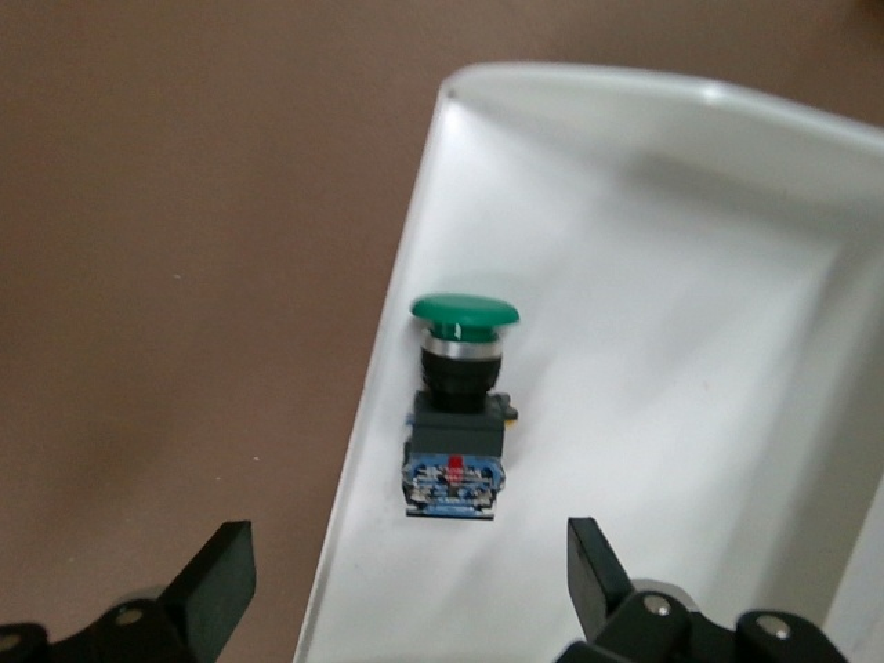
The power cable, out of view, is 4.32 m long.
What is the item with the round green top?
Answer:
A push button switch
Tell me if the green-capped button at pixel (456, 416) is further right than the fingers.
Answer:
Yes
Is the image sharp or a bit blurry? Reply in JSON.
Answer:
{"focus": "a bit blurry"}
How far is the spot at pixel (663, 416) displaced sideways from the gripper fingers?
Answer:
Right by 10.4 centimeters
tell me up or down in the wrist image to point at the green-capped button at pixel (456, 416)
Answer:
Up
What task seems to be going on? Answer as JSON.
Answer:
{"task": "picking up or placing an object in a white tray"}
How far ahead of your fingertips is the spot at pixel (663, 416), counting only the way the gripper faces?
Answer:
6.3 centimeters
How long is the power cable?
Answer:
The power cable is 4.32 m long.
